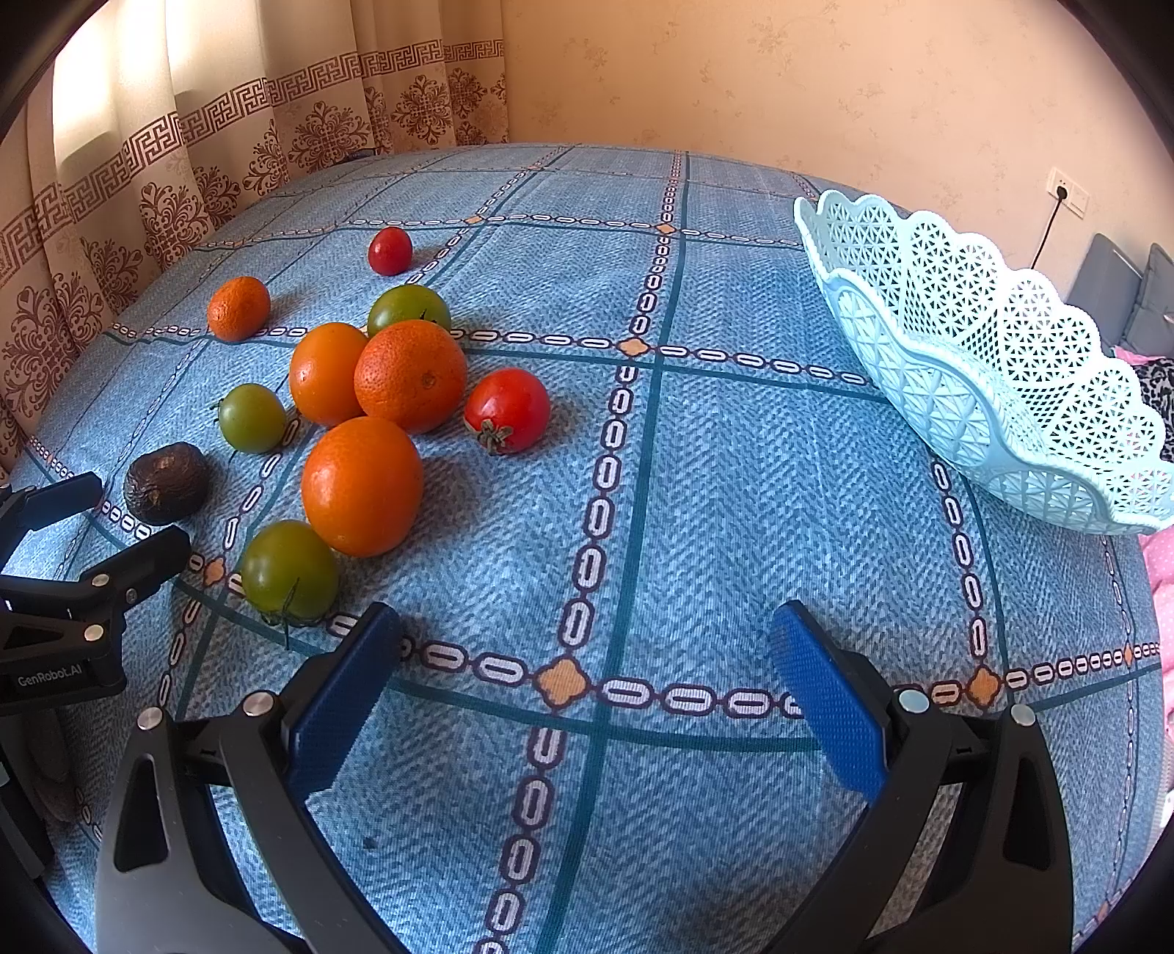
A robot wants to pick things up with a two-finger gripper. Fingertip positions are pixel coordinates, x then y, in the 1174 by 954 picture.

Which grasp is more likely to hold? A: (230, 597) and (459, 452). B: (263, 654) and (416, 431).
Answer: A

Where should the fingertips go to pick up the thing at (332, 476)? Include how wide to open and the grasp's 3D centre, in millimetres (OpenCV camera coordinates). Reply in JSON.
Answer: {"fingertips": [[247, 517], [484, 561]], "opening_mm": 89, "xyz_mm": [-69, 16, 118]}

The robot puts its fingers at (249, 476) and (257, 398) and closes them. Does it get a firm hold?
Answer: Yes

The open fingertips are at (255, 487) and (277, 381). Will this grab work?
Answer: Yes

